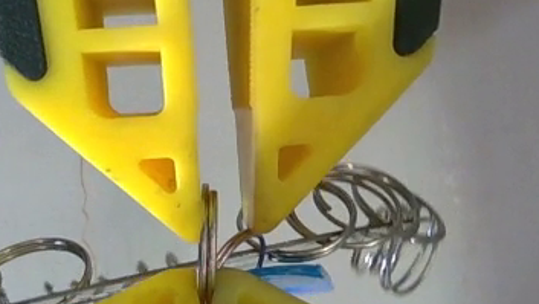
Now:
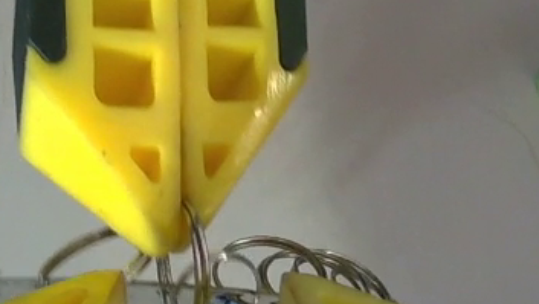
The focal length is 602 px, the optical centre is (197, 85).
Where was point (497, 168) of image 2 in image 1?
out of view
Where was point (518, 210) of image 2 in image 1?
out of view
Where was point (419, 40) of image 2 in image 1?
out of view
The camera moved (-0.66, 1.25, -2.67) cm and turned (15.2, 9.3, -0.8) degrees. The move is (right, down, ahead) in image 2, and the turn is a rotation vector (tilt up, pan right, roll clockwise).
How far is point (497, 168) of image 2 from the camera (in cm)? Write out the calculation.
Same point in image 1: out of view, so can't triangulate
Depth by eye ≈ 39.7 cm
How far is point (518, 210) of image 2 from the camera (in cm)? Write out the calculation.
Same point in image 1: out of view, so can't triangulate
Depth by eye ≈ 38.1 cm
